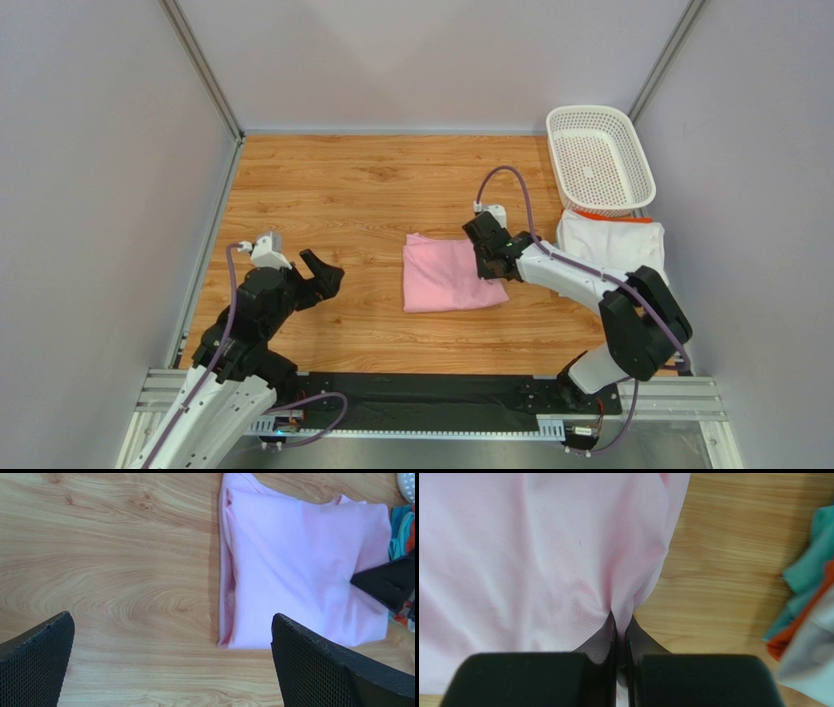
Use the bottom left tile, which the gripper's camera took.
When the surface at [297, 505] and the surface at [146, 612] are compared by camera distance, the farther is the surface at [297, 505].
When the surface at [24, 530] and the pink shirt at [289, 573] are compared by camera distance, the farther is the pink shirt at [289, 573].
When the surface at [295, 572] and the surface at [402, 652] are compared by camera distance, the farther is the surface at [402, 652].
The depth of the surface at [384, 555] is 0.52 m.
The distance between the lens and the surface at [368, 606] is 0.49 m.
